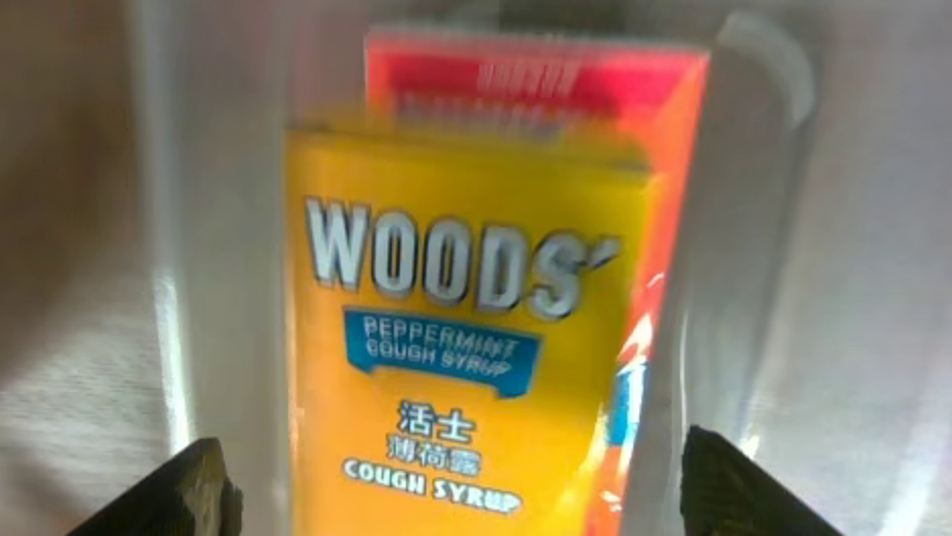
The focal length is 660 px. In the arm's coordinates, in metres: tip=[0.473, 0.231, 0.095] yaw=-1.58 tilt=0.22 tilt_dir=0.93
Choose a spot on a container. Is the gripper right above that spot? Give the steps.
Container: pixel (869, 340)
Where the gripper would land: (442, 423)
Gap right in the image: about 0.103 m
Gap up in the image: about -0.018 m (measured in the arm's xy plane; from this camera angle, the point appears above the landing spot)
Image right, in the arm's axes = (cos(yaw), sin(yaw)) = (cos(-1.58), sin(-1.58)) = (-0.009, -1.000)
Image up, in the arm's axes = (-sin(yaw), cos(yaw)) = (1.000, -0.009)
Move = gap right * image right + gap up * image up = 0.103 * (-0.009, -1.000) + (-0.018) * (1.000, -0.009) = (-0.019, -0.103) m
Target = tip + move = (0.473, 0.231) + (-0.019, -0.103) = (0.454, 0.128) m
Distance to move = sqrt((-0.019)^2 + (-0.103)^2) = 0.105 m
Lined up (within 0.02 m)? 0.105 >= 0.02, so no
